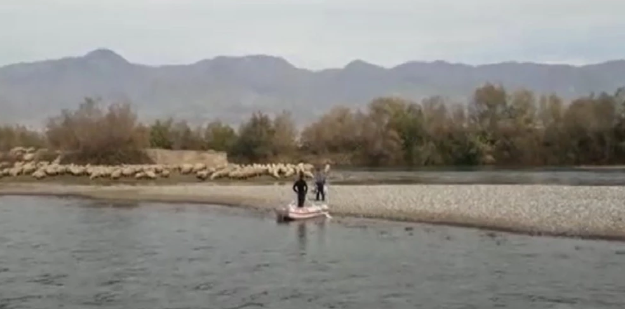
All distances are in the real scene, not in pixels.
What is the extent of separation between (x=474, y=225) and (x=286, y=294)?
563 inches

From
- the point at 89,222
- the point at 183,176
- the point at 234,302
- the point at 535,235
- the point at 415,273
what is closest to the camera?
the point at 234,302

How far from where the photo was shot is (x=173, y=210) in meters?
41.9

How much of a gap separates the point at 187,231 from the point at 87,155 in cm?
4278

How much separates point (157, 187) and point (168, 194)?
223 inches

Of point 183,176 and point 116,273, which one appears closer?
point 116,273

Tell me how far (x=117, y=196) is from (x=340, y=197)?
1287cm

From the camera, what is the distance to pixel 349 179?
2661 inches

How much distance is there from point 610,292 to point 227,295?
8.61m

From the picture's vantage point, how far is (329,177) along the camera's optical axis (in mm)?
68148

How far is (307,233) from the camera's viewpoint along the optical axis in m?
32.1

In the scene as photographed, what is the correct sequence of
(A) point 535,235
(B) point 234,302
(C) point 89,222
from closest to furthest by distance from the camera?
1. (B) point 234,302
2. (A) point 535,235
3. (C) point 89,222

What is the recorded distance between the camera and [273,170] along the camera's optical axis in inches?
2632

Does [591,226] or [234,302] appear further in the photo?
[591,226]

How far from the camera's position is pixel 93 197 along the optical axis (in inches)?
1992

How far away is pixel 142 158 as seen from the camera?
74.2 metres

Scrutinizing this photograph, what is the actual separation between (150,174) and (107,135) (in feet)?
38.9

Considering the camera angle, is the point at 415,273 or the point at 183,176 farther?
the point at 183,176

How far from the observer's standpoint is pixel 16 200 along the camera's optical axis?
4930 centimetres

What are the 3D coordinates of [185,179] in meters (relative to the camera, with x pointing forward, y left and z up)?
(63.59, 8.89, -1.78)

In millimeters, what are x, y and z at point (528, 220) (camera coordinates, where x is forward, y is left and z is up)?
(33557, -8110, -2479)

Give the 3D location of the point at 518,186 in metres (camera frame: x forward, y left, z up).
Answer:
(52.43, -12.08, -1.90)

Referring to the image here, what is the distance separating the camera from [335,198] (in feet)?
151
